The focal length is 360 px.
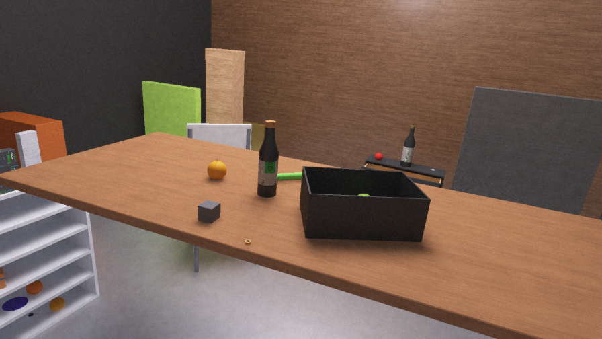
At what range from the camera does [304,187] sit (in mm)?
973

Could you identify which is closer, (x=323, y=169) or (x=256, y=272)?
(x=323, y=169)

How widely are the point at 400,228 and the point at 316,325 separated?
121.8cm

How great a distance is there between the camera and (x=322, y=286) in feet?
7.214

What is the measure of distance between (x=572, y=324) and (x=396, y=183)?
1.713 feet

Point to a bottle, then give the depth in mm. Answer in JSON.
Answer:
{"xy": [268, 163], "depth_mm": 1057}

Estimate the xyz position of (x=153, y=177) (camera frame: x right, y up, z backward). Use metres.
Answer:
(-0.484, -0.025, -1.173)

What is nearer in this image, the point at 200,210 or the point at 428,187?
the point at 200,210

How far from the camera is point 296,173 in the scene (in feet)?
4.084

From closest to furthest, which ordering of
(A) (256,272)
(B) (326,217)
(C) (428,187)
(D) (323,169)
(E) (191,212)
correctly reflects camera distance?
1. (B) (326,217)
2. (E) (191,212)
3. (D) (323,169)
4. (C) (428,187)
5. (A) (256,272)

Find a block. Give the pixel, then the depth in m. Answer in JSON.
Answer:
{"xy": [209, 211], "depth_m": 0.907}

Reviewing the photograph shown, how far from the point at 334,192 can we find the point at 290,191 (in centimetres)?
16.3

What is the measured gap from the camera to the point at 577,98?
189.4cm

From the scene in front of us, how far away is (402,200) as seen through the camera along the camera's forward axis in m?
0.871

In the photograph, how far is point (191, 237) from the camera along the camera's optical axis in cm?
86.5

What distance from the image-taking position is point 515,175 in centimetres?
210.7

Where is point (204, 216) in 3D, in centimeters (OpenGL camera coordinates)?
(-24.8, -12.2, -91.8)

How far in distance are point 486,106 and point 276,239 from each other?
172.1cm

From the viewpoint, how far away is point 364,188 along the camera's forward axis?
106.9 cm
